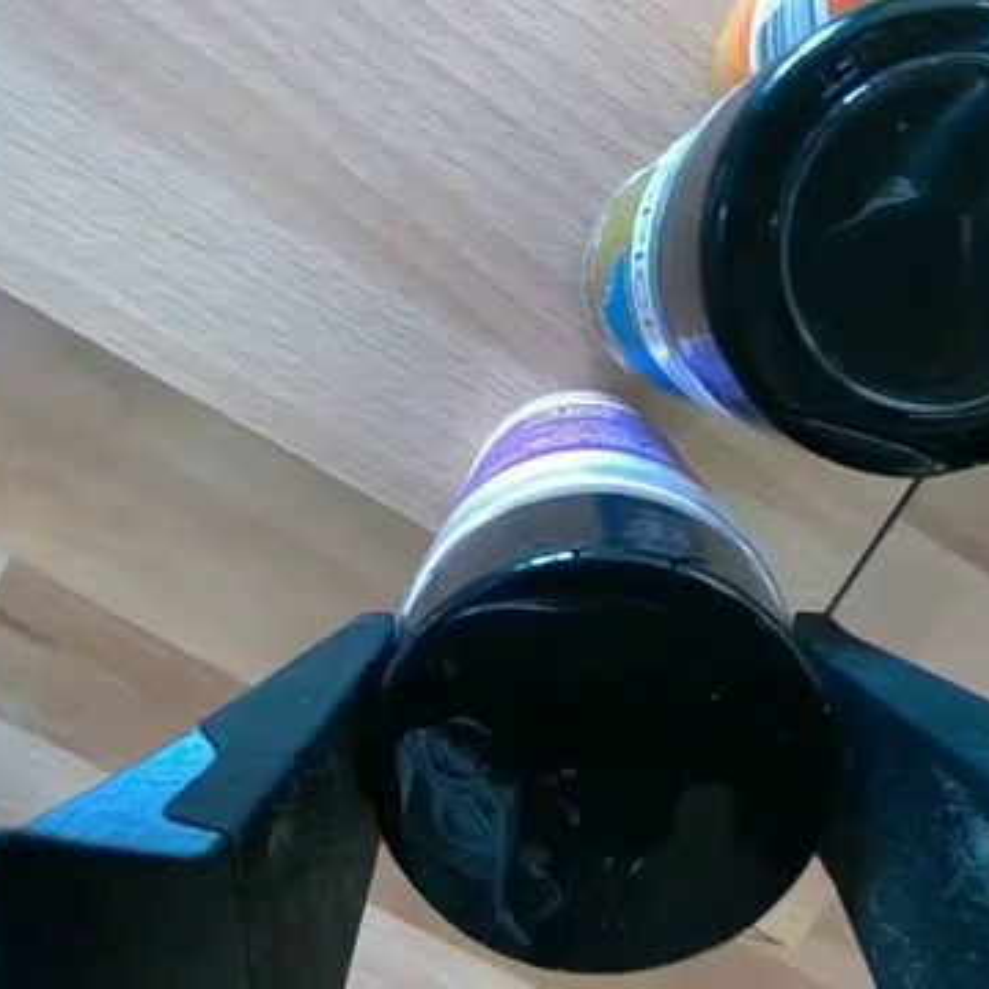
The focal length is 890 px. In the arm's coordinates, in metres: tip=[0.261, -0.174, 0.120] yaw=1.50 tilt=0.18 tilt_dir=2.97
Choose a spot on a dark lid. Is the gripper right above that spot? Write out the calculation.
Dark lid: at (605, 765)
Going straight down, the gripper lands at: (595, 649)
Offset right in the image ~ -0.003 m
Offset up in the image ~ 0.000 m
Image right, in the arm's axes = (cos(yaw), sin(yaw)) = (cos(1.50), sin(1.50)) = (0.071, 0.997)
Image up, in the arm's axes = (-sin(yaw), cos(yaw)) = (-0.997, 0.071)
Move = offset right * image right + offset up * image up = -0.003 * (0.071, 0.997) + 0.000 * (-0.997, 0.071) = (0.000, -0.003) m
Goal = tip + move = (0.261, -0.174) + (0.000, -0.003) = (0.261, -0.177) m
Length of the move = sqrt(0.000**2 + (-0.003)**2) = 0.003 m
Lined up (within 0.02 m)? 0.003 < 0.02, so yes
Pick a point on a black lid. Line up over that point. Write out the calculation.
Black lid: at (935, 229)
Going straight down, the gripper lands at: (595, 649)
Offset right in the image ~ 0.027 m
Offset up in the image ~ 0.047 m
Image right, in the arm's axes = (cos(yaw), sin(yaw)) = (cos(1.50), sin(1.50)) = (0.071, 0.997)
Image up, in the arm's axes = (-sin(yaw), cos(yaw)) = (-0.997, 0.071)
Move = offset right * image right + offset up * image up = 0.027 * (0.071, 0.997) + 0.047 * (-0.997, 0.071) = (-0.045, 0.030) m
Goal = tip + move = (0.261, -0.174) + (-0.045, 0.030) = (0.216, -0.144) m
Length of the move = sqrt((-0.045)**2 + 0.030**2) = 0.054 m
Lined up already (within 0.02 m)? 0.054 >= 0.02, so no
